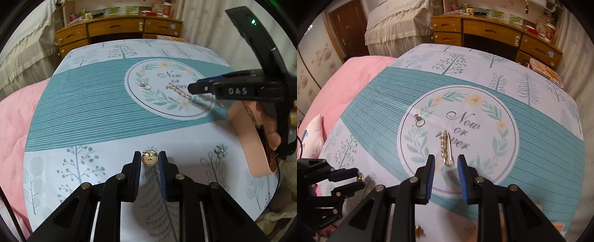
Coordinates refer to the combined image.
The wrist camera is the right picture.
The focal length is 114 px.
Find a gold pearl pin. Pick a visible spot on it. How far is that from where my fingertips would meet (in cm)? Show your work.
Where the fingertips would meet: pixel (447, 159), depth ≈ 12.9 cm
Gold pearl pin: pixel (446, 148), depth ≈ 16.6 cm
Forward = object depth − fingertip depth = 16.6 − 12.9 = 3.7 cm
Right of the fingertips ≈ 0.0 cm
Down from the fingertips ≈ -0.7 cm
Straight-line distance = √(forward² + right² + down²) = √(3.7² + 0.0² + (-0.7)²) = 3.8 cm
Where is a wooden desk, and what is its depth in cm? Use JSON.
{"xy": [492, 35], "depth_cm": 61.9}
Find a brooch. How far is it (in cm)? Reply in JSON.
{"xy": [360, 175], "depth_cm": 13.0}
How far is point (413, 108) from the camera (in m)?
0.208
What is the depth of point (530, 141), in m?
0.155
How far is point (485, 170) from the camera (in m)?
0.144
